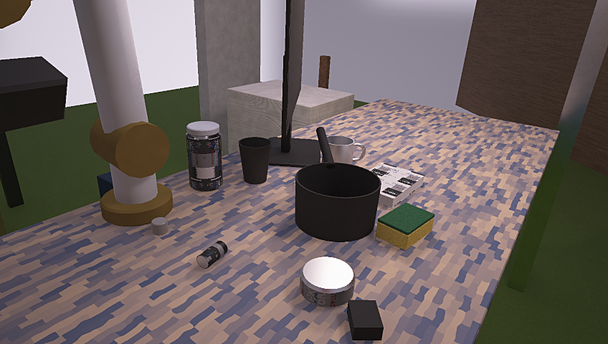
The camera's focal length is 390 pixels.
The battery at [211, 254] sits 647 mm from the camera.
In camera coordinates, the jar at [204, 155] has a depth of 863 mm.
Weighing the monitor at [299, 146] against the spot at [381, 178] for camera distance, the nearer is the spot at [381, 178].
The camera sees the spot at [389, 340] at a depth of 528 mm.
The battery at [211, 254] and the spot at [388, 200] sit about 417 mm from each other.
